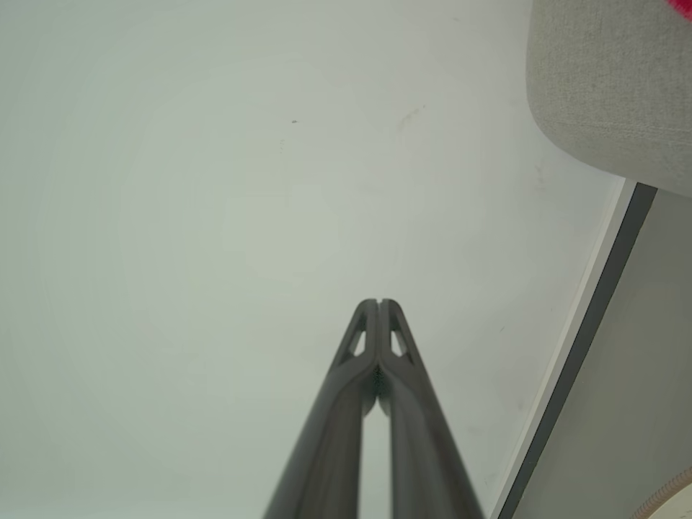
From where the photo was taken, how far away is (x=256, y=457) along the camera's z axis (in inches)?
31.61

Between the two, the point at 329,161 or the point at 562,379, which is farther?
the point at 562,379

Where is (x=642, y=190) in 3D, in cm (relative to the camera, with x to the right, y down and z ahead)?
(49.4, -11.8, 54.0)

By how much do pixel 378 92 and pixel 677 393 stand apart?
640mm

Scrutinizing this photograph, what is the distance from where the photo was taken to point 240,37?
19.57 inches

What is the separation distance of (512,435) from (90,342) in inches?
36.15

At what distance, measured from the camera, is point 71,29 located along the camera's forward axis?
1.627ft

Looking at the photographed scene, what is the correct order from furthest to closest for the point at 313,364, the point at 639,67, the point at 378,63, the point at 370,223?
the point at 313,364
the point at 370,223
the point at 378,63
the point at 639,67

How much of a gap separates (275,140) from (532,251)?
464 mm

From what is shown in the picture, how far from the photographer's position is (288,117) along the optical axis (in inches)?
20.95

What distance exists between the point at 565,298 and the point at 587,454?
1.084ft

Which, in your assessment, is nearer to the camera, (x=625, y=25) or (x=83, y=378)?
(x=625, y=25)

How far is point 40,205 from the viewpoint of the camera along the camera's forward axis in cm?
58.8

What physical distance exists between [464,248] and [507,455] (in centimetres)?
57.6

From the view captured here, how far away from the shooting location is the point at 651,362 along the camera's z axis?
51.6 cm

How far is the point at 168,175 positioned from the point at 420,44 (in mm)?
415

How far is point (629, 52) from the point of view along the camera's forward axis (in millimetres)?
204

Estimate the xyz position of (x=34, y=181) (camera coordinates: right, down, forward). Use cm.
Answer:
(-47.7, -11.9, 57.4)

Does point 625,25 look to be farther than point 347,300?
No

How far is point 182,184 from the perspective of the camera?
1.883ft

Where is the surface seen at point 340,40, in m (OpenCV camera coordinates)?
(-0.008, -0.295, 0.492)

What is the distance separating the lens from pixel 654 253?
1.775 feet

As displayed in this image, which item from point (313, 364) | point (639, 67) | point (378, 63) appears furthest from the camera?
point (313, 364)
